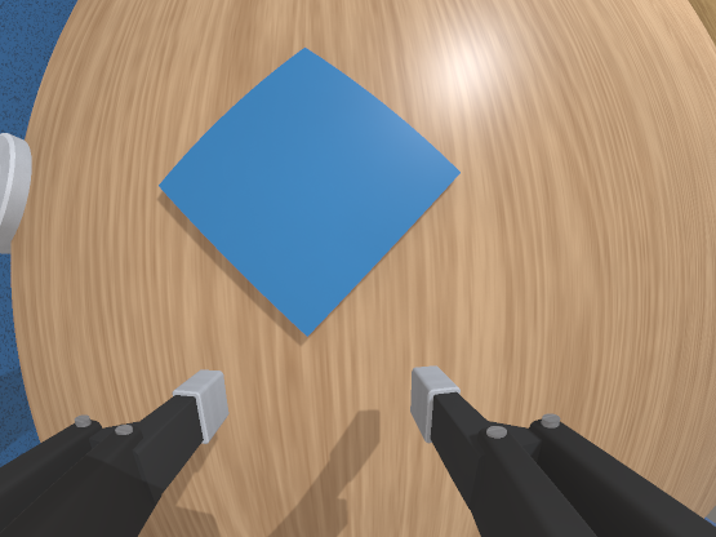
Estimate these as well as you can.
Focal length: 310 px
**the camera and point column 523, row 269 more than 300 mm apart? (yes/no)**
no

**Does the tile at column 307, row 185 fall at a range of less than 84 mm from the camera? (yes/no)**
no

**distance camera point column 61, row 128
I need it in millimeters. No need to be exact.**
125 mm

